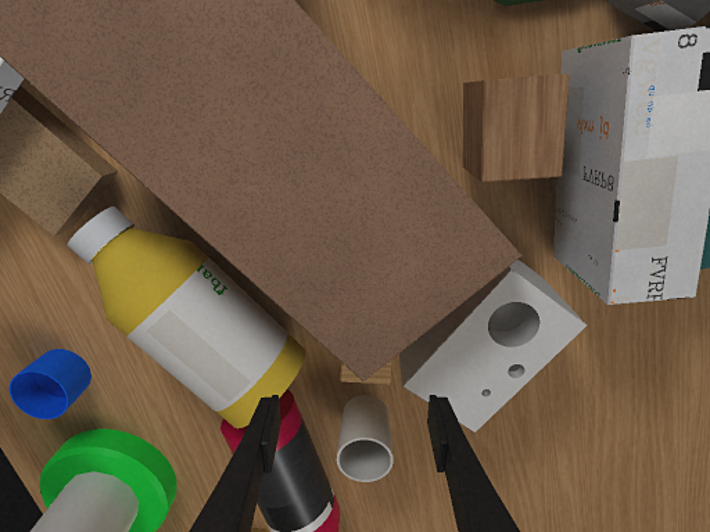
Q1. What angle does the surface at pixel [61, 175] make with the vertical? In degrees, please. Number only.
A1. 90

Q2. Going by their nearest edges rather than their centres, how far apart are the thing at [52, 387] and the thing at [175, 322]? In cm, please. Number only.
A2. 7

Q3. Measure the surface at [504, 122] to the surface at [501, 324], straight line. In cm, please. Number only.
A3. 10

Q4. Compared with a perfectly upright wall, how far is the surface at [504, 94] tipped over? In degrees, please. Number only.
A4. 90

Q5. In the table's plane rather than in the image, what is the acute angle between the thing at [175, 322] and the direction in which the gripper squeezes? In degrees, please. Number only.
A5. 48

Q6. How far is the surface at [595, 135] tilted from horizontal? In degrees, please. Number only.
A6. 90

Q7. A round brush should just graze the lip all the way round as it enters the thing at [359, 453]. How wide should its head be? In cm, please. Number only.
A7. 3

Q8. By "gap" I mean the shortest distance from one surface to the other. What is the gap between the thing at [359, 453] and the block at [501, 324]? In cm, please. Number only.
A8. 5

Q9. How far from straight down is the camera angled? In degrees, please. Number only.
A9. 21

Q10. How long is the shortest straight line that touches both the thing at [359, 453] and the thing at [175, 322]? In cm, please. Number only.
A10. 5

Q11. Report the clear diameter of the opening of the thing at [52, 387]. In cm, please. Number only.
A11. 3

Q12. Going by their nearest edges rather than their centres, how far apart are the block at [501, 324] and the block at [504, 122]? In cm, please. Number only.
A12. 4

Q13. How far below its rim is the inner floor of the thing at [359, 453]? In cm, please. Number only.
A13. 4

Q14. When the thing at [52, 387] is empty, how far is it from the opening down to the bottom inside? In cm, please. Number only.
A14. 2

